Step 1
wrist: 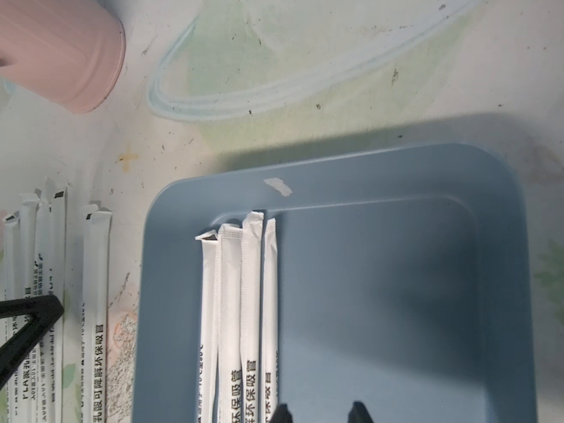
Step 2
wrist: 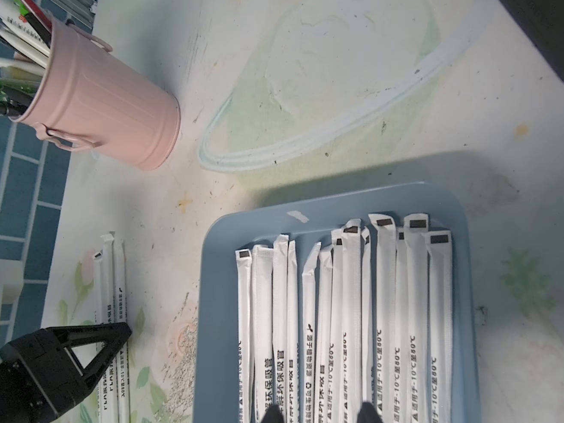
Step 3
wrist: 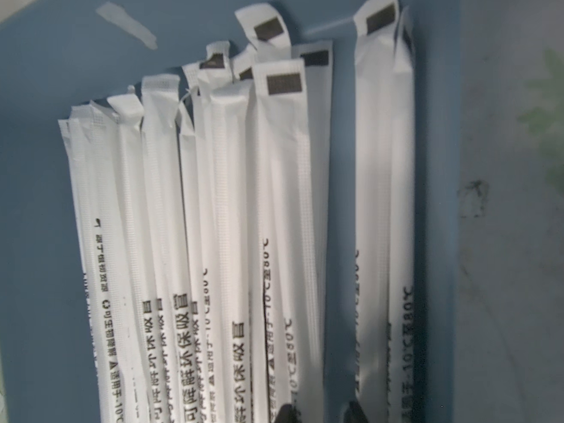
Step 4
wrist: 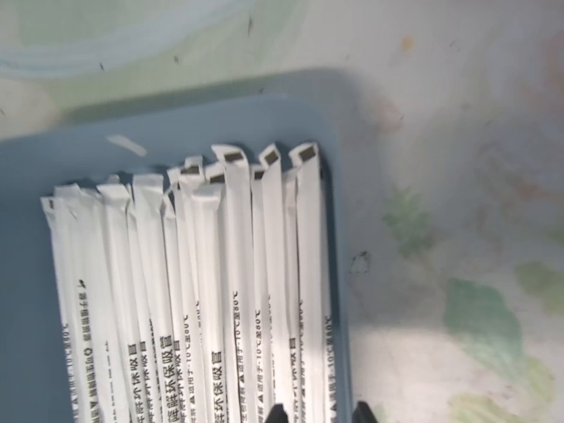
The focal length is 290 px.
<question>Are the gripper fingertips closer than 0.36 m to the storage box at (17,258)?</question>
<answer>yes</answer>
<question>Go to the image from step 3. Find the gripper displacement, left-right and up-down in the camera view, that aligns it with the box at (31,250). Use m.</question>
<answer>0.132 m to the left, then 0.027 m up</answer>
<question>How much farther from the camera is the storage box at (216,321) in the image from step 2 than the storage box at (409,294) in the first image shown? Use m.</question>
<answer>0.079 m</answer>
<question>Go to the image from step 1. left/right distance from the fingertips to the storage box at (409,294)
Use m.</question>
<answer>0.050 m to the right</answer>
